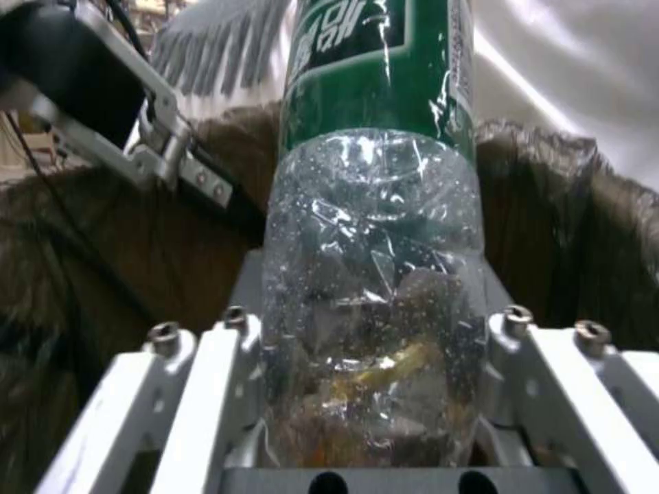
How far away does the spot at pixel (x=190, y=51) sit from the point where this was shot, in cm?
55 centimetres
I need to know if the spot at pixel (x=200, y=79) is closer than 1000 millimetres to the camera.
yes
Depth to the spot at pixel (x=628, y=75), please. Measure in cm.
17 centimetres
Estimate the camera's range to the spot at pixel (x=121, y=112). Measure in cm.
19 centimetres
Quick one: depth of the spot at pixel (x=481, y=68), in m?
0.21 metres
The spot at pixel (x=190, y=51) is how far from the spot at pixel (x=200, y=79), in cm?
7 centimetres
